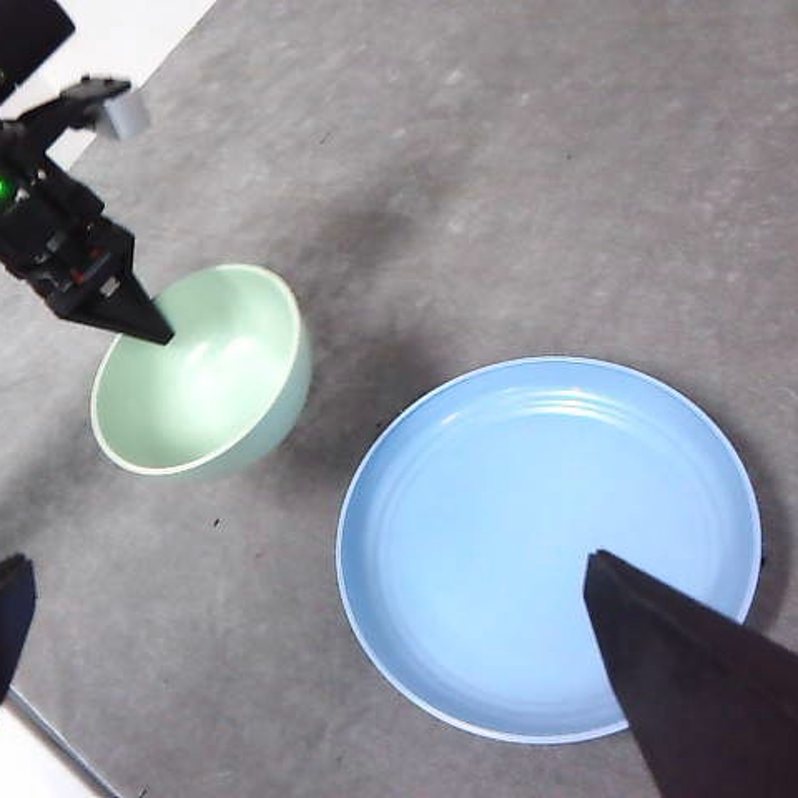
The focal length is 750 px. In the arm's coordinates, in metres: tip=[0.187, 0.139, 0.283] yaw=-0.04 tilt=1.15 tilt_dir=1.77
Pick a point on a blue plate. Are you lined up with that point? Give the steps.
Blue plate: at (534, 464)
Spot straight below the gripper: below the picture
Error right in the picture ~ 0.010 m
Error up in the picture ~ 0.180 m
Picture right, in the arm's axes = (cos(yaw), sin(yaw)) = (cos(-0.04), sin(-0.04)) = (0.999, -0.040)
Picture up, in the arm's axes = (-sin(yaw), cos(yaw)) = (0.040, 0.999)
Move = error right * picture right + error up * picture up = 0.010 * (0.999, -0.040) + 0.180 * (0.040, 0.999) = (0.017, 0.179) m
Goal = tip + move = (0.187, 0.139) + (0.017, 0.179) = (0.204, 0.318) m
Length of the move = sqrt(0.017**2 + 0.179**2) = 0.180 m
Lined up (within 0.02 m)? 0.180 >= 0.02, so no
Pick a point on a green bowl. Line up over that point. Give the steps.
Green bowl: at (198, 406)
Spot straight below the gripper: below the picture
Error right in the picture ~ -0.170 m
Error up in the picture ~ 0.237 m
Picture right, in the arm's axes = (cos(yaw), sin(yaw)) = (cos(-0.04), sin(-0.04)) = (0.999, -0.040)
Picture up, in the arm's axes = (-sin(yaw), cos(yaw)) = (0.040, 0.999)
Move = error right * picture right + error up * picture up = -0.170 * (0.999, -0.040) + 0.237 * (0.040, 0.999) = (-0.160, 0.244) m
Goal = tip + move = (0.187, 0.139) + (-0.160, 0.244) = (0.027, 0.383) m
Length of the move = sqrt((-0.160)**2 + 0.244**2) = 0.292 m
Lined up already (within 0.02 m)? 0.292 >= 0.02, so no
